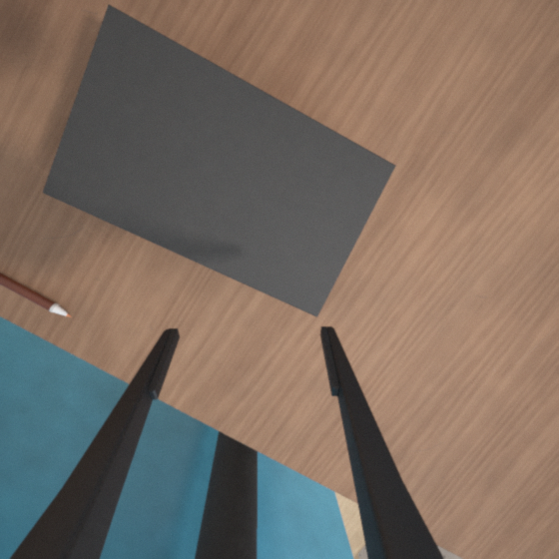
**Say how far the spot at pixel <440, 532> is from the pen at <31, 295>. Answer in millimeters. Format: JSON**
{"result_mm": 438}

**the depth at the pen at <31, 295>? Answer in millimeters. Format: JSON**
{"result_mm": 224}

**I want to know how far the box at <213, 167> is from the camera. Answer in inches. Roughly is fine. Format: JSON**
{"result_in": 7}

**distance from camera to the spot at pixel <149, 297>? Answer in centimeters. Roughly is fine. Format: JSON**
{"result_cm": 24}

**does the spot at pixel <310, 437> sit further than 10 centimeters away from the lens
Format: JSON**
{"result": true}

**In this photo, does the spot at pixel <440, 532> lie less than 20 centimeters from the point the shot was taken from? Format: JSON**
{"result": false}

